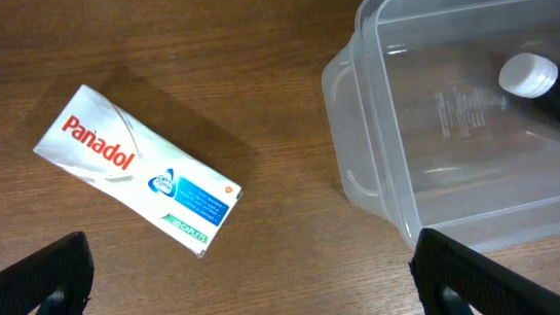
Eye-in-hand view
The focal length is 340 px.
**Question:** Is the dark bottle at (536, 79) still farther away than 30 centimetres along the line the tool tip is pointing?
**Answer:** no

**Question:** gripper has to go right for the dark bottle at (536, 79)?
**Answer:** yes

